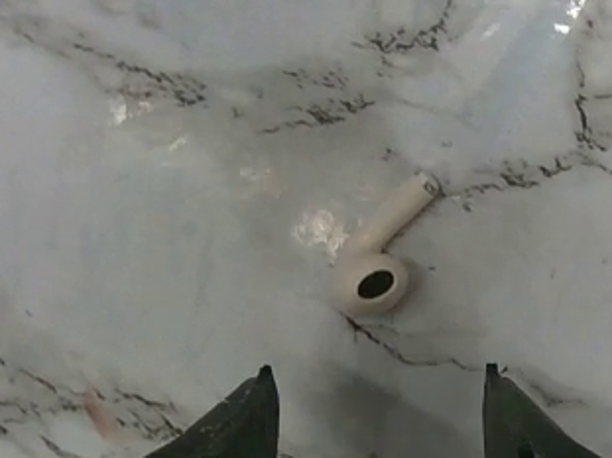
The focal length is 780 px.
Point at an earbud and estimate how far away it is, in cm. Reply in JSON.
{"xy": [372, 282], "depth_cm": 15.1}
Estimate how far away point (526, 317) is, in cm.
15.8
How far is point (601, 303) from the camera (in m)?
0.155
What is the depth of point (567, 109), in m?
0.147
